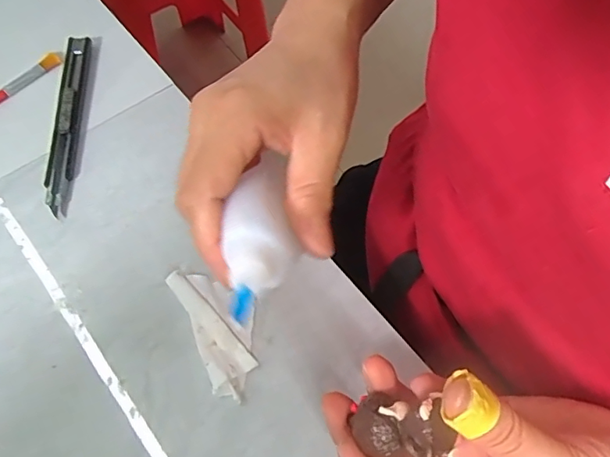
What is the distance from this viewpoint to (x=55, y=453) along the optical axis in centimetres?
25.5

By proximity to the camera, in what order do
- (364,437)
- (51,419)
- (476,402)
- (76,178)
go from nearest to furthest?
(476,402)
(364,437)
(51,419)
(76,178)

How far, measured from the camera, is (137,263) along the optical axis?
1.000ft

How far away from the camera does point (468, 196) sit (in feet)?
0.803

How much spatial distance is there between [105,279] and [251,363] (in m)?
0.100

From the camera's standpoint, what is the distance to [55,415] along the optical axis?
0.263 meters

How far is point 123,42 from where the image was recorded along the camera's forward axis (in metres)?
0.382

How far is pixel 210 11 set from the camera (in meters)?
1.389

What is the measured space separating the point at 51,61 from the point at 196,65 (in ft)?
3.503

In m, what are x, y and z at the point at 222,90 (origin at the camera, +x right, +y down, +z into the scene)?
(-0.034, -0.058, 0.214)

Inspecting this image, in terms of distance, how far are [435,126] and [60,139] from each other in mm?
236

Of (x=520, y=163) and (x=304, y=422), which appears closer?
(x=520, y=163)

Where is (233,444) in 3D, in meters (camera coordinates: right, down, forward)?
(-0.037, 0.112, 0.264)

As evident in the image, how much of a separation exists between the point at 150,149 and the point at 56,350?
13.9cm

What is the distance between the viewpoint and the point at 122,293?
0.296 metres

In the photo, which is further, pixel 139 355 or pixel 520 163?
pixel 139 355

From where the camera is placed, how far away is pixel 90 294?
0.963ft

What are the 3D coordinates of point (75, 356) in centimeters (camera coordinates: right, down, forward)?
(-12.6, 7.0, 27.9)

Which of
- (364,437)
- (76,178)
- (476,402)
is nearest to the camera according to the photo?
(476,402)

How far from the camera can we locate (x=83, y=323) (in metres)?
0.285

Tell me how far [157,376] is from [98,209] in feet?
0.371

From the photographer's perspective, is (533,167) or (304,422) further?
(304,422)

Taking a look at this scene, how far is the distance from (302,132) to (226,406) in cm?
15.0
